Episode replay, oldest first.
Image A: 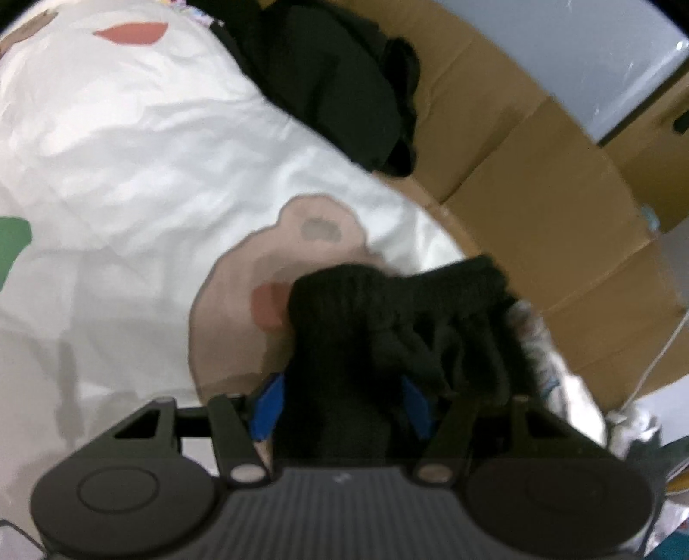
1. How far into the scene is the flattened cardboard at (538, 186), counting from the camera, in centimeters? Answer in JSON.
{"value_cm": 31.2}
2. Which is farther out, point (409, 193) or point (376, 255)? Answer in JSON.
{"value": "point (409, 193)"}
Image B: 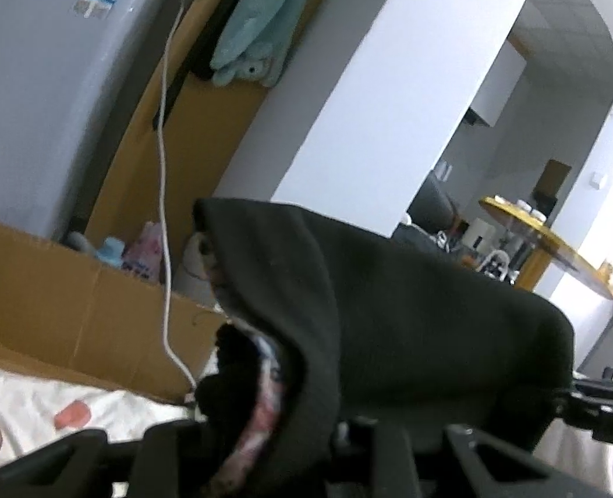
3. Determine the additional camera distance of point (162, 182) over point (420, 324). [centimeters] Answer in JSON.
{"value_cm": 71.6}
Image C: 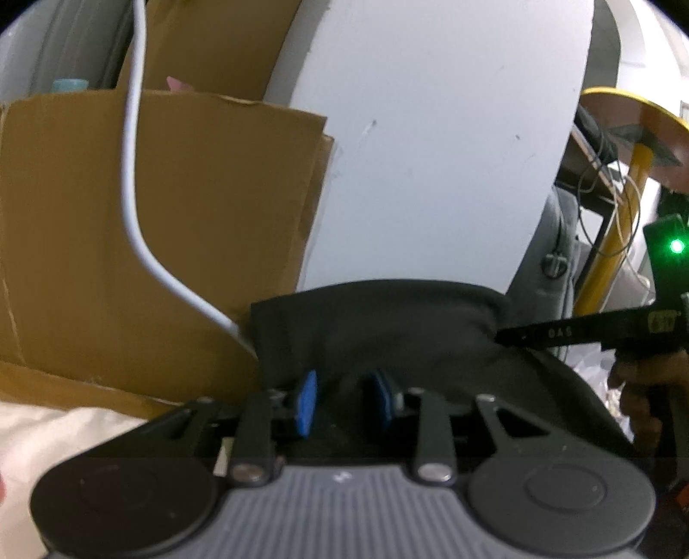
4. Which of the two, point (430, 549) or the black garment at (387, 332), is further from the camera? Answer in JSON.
{"value": "black garment at (387, 332)"}
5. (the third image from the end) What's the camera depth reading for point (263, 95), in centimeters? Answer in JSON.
{"value_cm": 28.7}
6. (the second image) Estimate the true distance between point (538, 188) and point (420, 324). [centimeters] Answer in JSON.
{"value_cm": 342.8}
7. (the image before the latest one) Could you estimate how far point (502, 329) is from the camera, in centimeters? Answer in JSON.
{"value_cm": 20.5}
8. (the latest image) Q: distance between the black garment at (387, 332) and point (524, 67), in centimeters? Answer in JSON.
{"value_cm": 22.3}
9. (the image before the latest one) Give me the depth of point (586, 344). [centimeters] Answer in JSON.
{"value_cm": 231.9}
